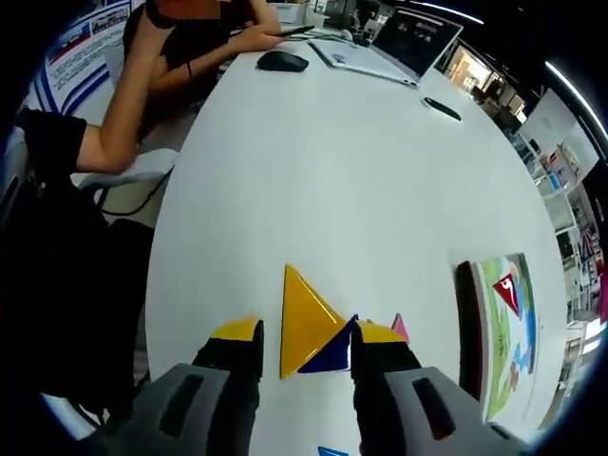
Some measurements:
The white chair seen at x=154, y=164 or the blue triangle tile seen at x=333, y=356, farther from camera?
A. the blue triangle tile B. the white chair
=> B
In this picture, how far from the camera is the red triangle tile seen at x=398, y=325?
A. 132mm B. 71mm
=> A
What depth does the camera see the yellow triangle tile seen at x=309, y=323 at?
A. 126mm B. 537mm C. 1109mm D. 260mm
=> A
